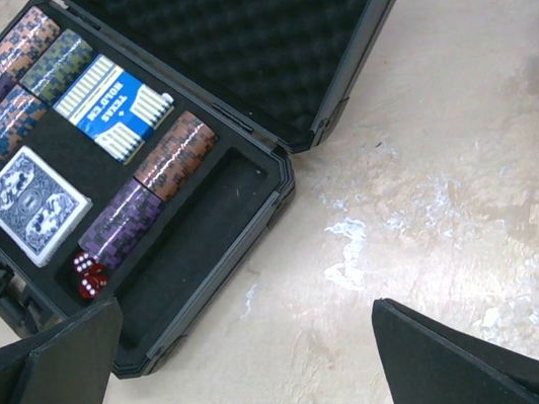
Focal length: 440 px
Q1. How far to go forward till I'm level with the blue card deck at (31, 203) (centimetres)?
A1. 19.1 centimetres

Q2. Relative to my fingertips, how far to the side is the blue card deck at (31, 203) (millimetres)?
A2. Left by 182 millimetres

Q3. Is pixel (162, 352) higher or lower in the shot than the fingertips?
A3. Lower

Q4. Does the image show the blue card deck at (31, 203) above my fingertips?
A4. Yes

